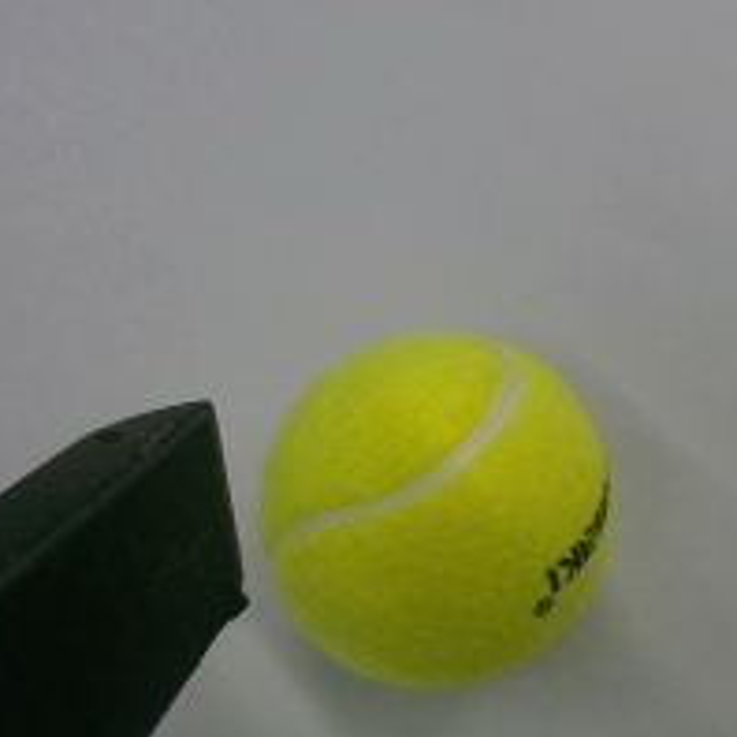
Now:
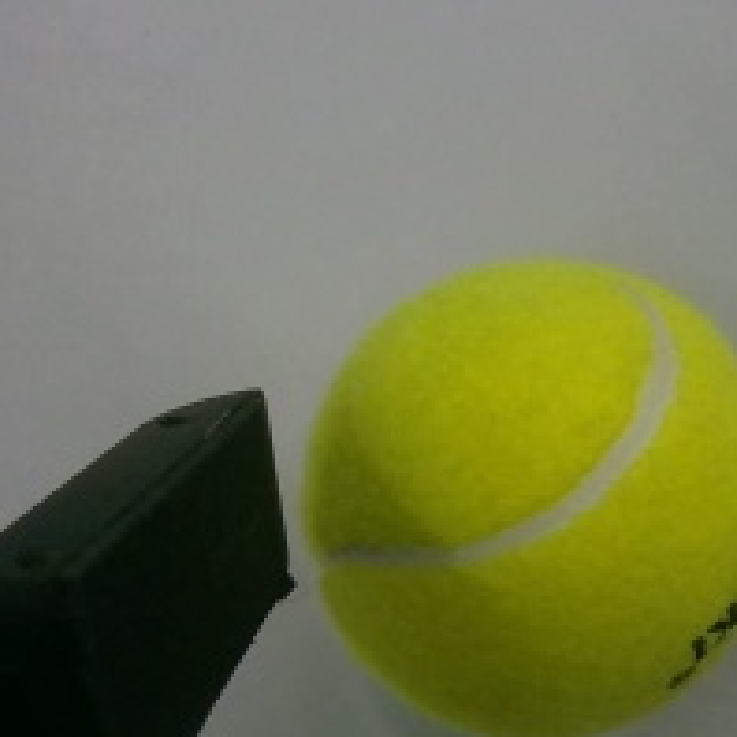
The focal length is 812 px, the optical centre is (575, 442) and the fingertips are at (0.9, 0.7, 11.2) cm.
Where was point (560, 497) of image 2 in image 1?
[439, 462]
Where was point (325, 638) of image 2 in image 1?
[278, 624]
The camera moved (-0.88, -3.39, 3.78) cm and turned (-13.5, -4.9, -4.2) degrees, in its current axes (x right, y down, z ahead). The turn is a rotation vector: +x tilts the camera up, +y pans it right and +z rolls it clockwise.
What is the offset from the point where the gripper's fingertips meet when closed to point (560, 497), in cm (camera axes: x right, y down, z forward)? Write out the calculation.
In image 1: (439, 462)
Lens distortion: small
Corrected for the turn = (439, 462) rotated by (13.5, 4.9, 4.2) degrees = (513, 261)
Shift in y = 261 − 497 = -236 px
Pixels from centre = 261 − 442 = -181 px
Depth = (focal length × move down − pixels from centre × move ahead) ÷ shift = (812 × (-3.39) − (-181) × 3.78) ÷ (-236) = (-2752.68 − (-684.18)) ÷ (-236) = -2068.5 ÷ (-236) = 8.8 cm
Right of the camera = (x − centre x) × depth ÷ focal length = (560 − 575) × 8.8 ÷ 812 = -0.2 cm
Down from the camera = (y − centre y) × depth ÷ focal length = (497 − 442) × 8.8 ÷ 812 = 0.6 cm
From the fingertips = (right, down, depth) − fingertips = (-0.2, 0.6, 8.8) − (0.9, 0.7, 11.2) = (-1.1, -0.1, -2.4) cm
If I closed now, would that point be between the fingertips? yes
